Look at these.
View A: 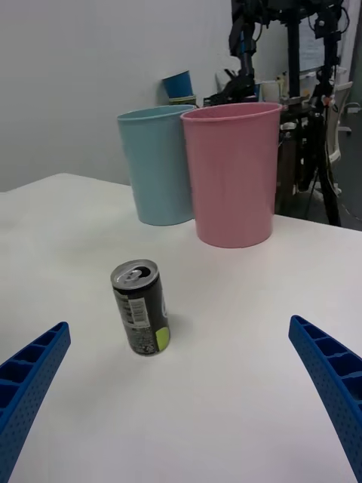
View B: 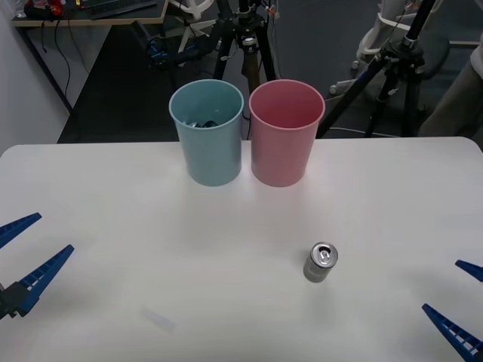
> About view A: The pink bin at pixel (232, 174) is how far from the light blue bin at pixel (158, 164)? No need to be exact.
~17cm
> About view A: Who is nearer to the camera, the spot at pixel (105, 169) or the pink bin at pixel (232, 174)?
The pink bin at pixel (232, 174).
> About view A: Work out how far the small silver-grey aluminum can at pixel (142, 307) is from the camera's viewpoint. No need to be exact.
31cm, roughly.
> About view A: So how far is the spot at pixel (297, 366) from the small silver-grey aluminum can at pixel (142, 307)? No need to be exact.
Best guess: 18cm.
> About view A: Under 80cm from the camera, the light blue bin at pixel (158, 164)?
Yes.
